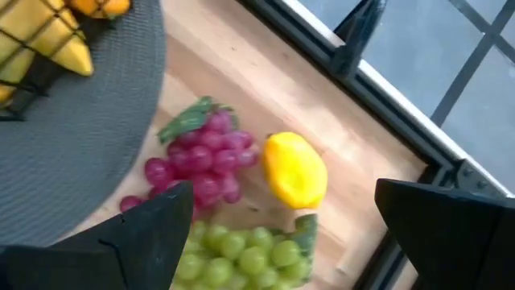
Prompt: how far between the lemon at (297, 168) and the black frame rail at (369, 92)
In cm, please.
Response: 11.6

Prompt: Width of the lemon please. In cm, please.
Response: 5.4

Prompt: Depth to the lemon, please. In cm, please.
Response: 20.8

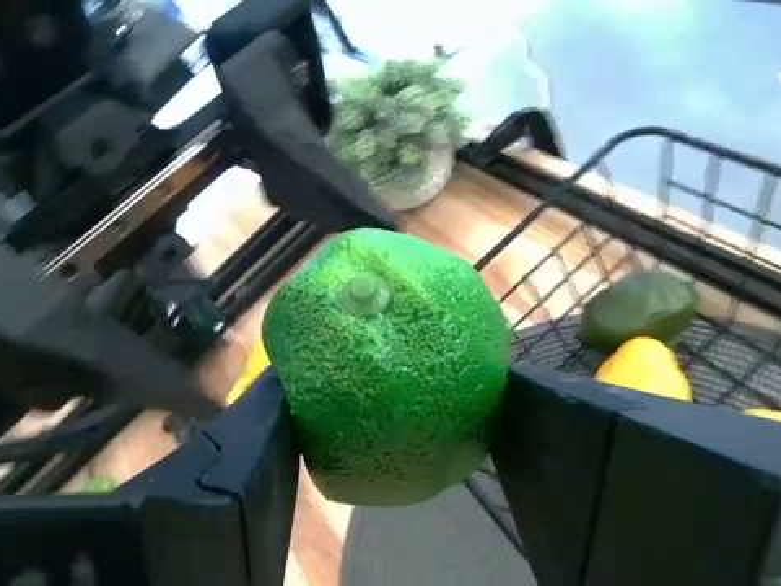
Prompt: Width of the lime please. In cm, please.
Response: 4.0

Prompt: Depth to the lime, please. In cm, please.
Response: 8.2

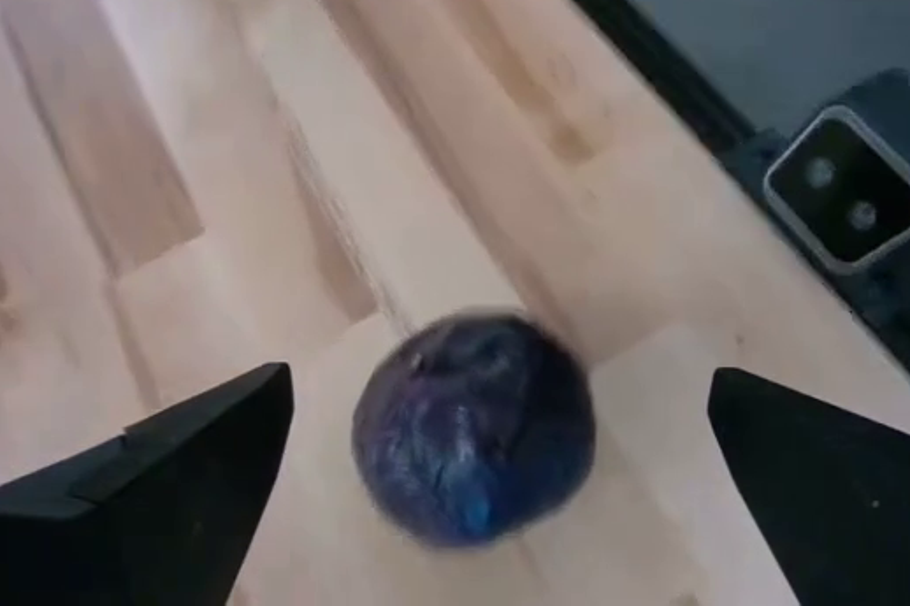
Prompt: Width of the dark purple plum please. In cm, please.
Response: 6.2

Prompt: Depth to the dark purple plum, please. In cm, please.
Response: 13.3

